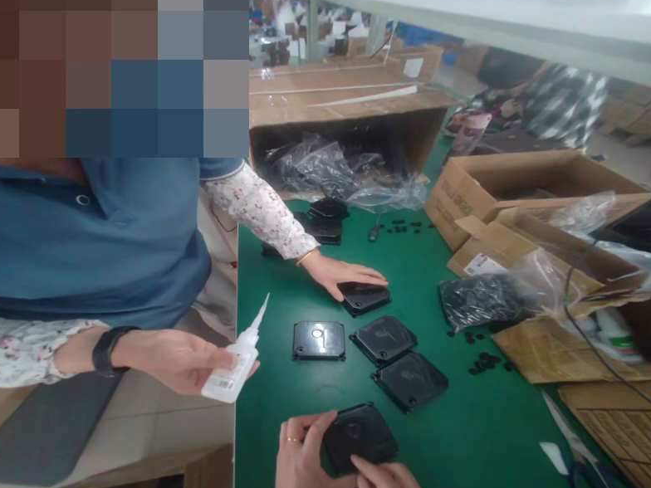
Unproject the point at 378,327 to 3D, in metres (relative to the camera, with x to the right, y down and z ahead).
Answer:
(0.093, 0.197, 0.457)

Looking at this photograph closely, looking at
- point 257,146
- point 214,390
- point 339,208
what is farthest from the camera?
point 257,146

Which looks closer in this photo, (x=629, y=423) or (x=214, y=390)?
(x=214, y=390)

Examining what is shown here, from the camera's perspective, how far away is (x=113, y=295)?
34.6cm

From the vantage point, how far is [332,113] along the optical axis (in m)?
0.68

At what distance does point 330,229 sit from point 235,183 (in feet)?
1.01

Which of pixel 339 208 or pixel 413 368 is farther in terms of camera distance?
pixel 339 208

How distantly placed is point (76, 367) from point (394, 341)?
43.3 cm

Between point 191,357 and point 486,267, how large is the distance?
1.795 ft

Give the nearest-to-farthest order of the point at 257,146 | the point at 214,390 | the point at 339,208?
the point at 214,390 < the point at 339,208 < the point at 257,146

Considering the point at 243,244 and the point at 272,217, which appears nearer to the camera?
the point at 272,217

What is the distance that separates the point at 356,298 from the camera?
0.51 meters

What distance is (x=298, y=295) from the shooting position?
55.9 centimetres

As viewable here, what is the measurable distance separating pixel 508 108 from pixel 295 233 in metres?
1.36

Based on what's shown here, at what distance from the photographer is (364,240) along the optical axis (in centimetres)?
69.9

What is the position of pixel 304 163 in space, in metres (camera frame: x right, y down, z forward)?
(-0.063, -0.294, 0.773)

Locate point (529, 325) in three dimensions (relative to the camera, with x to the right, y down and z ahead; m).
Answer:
(0.300, 0.164, 0.402)

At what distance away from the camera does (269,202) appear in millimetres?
443

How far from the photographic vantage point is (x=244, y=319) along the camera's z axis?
52.0 centimetres

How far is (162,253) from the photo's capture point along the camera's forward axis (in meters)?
0.33

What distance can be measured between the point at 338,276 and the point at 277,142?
26.25 inches

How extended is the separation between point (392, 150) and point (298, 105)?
377 mm

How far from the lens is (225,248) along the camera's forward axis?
128.8cm
